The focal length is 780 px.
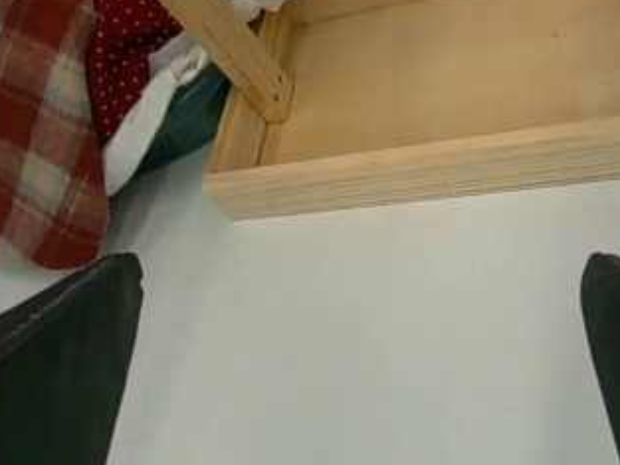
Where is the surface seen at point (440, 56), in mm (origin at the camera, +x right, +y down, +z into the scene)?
(113, -152, 654)

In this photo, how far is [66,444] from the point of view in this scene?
119 millimetres

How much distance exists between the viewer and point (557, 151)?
52.8cm

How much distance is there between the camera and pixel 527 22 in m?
0.628

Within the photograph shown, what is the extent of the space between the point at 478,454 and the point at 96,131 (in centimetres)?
39.0

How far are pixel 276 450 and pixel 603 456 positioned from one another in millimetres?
216

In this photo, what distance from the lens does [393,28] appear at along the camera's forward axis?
0.700 meters

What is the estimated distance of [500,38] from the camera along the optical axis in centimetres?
63.3

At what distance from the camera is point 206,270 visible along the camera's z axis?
0.656m

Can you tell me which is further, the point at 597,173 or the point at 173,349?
the point at 173,349

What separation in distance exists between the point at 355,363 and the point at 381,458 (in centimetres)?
7.0

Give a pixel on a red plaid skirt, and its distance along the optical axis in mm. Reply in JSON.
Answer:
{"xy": [4, 86], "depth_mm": 627}

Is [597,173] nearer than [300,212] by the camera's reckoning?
Yes

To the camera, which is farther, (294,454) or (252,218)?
(252,218)

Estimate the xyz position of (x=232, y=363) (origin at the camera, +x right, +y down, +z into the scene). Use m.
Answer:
(-0.057, 0.097, 0.596)

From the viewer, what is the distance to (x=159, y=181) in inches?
29.24

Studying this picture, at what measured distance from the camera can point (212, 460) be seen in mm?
562
